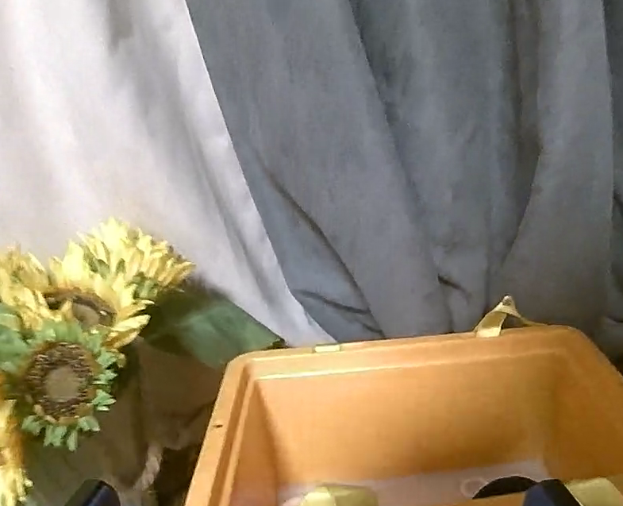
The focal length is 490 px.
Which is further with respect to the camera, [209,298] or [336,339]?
[336,339]

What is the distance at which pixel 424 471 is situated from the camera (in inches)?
15.80

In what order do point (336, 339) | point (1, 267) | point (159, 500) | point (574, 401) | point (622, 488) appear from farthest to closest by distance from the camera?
point (336, 339), point (159, 500), point (574, 401), point (1, 267), point (622, 488)

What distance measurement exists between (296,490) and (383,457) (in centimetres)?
8.5

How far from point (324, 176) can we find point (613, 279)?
35.1cm

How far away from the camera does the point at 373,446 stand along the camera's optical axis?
393mm

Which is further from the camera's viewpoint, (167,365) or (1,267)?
(167,365)

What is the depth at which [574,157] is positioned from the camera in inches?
12.92

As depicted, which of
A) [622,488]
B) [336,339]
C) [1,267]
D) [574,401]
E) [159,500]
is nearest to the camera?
[622,488]

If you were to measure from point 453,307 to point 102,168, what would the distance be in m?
0.340

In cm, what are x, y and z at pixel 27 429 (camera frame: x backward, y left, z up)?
(-21.6, 15.3, -8.7)

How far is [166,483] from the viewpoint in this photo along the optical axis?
1.420 ft

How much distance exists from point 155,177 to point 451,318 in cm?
29.3

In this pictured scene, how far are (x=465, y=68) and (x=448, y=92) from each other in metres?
0.031

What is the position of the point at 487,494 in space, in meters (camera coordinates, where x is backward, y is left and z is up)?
(-0.308, -0.131, -0.172)

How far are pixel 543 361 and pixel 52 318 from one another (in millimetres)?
367

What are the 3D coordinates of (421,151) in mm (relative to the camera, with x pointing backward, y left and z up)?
(-379, -87, 83)

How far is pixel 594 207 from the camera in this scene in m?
0.348

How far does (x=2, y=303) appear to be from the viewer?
0.264 meters

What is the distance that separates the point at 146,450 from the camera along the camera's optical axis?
346 mm

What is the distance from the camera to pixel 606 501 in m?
0.186

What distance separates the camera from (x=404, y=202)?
15.07 inches

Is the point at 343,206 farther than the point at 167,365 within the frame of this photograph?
No
